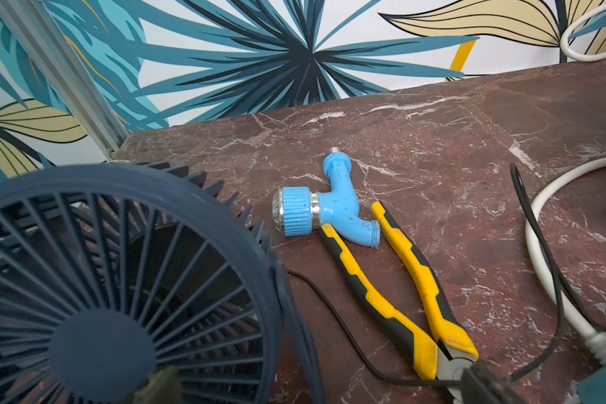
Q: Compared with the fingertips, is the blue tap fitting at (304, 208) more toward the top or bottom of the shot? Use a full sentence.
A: The blue tap fitting at (304, 208) is nearer the top of the shot than the fingertips.
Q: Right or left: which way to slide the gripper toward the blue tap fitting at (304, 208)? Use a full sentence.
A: In this image, the blue tap fitting sits on the gripper's left.
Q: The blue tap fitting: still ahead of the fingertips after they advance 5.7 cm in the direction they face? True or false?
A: True
